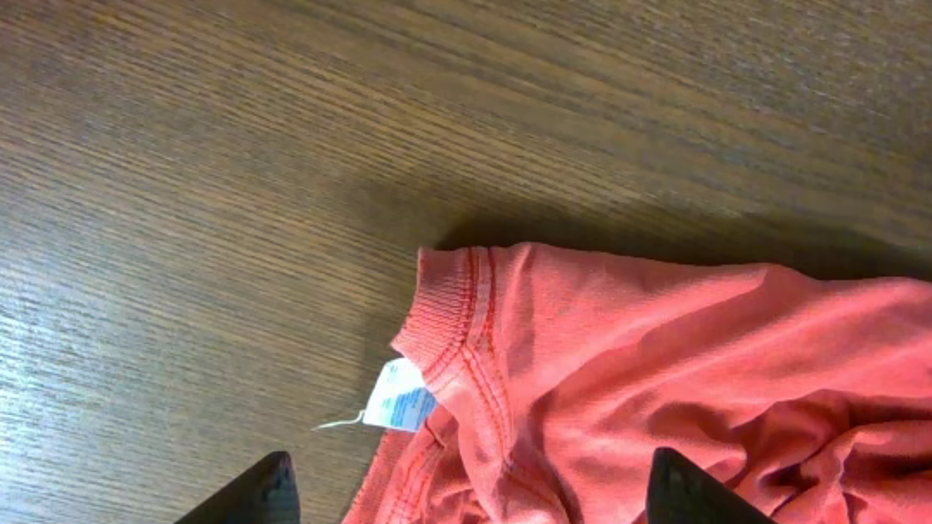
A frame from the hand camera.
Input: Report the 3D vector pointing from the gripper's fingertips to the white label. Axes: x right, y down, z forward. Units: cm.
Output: -2.6, 0.9, 10.3
